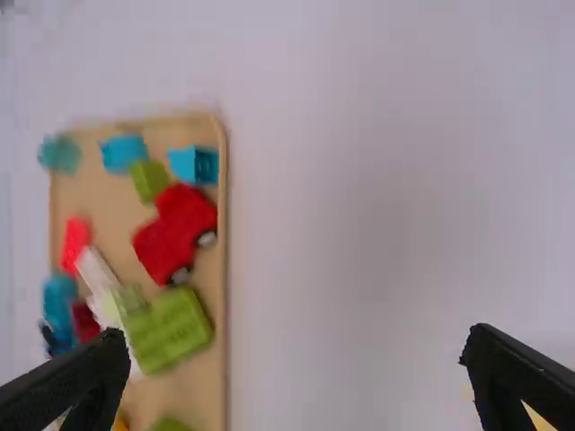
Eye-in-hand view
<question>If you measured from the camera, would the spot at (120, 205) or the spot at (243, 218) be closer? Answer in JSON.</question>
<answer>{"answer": "spot at (243, 218)"}</answer>
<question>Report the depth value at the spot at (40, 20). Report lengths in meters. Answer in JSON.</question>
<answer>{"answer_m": 0.44}</answer>
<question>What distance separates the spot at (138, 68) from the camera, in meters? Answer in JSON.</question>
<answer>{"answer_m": 0.36}</answer>
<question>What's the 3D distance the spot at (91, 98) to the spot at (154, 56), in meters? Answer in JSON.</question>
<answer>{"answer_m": 0.11}</answer>
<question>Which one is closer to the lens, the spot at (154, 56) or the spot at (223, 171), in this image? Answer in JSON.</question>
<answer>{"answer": "spot at (223, 171)"}</answer>
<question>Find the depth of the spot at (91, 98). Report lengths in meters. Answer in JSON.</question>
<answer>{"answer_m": 0.40}</answer>
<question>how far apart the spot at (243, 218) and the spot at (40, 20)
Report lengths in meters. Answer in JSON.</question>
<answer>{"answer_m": 0.40}</answer>
